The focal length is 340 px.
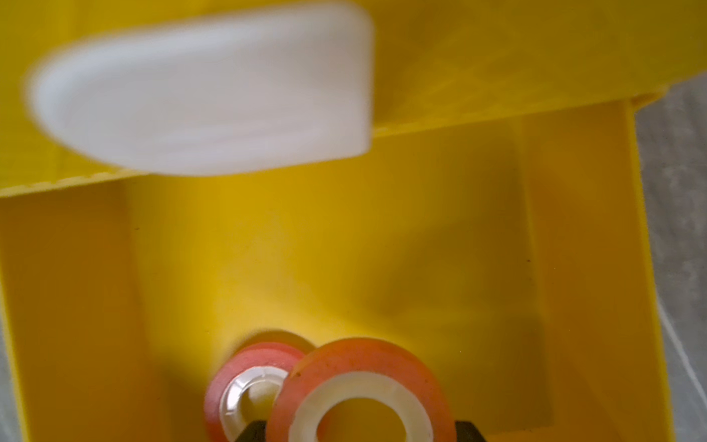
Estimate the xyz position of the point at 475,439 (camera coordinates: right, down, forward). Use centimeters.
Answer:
(3.0, 5.1, 8.1)

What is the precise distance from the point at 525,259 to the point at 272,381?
0.124 metres

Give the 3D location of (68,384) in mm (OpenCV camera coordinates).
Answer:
(-98, 53, 113)

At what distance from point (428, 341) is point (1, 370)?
0.656ft

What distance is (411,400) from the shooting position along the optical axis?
3.33 inches

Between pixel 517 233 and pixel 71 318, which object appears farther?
pixel 517 233

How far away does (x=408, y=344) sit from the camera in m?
0.150

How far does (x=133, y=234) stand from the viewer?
0.154 metres

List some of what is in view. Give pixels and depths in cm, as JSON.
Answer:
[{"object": "pale core", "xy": [364, 353], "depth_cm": 8.5}]

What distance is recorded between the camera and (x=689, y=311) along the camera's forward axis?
150 mm

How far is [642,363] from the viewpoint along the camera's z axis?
97 mm

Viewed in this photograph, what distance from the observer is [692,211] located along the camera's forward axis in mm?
153

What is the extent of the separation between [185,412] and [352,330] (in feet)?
0.279

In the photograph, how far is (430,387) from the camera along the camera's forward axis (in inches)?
3.33

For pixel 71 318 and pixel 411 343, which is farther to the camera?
pixel 411 343

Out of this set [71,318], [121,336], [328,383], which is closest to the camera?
[328,383]

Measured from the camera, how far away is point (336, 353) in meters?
0.085

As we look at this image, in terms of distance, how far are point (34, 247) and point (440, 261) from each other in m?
0.150
